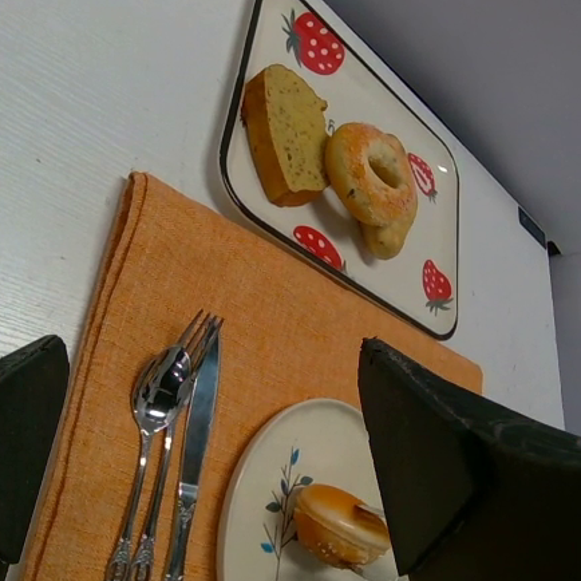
Tell me the actual length of the roll. Don't use digits.
Seventy millimetres
In the real world, how wide is the roll? Don't use digits.
Forty-eight millimetres
In the actual world, the roll @ [340, 526] is how far from the plate @ [273, 473]? Don't use digits.
Fifty-seven millimetres
depth from camera for the roll
Don't use digits.
Three hundred thirty-nine millimetres
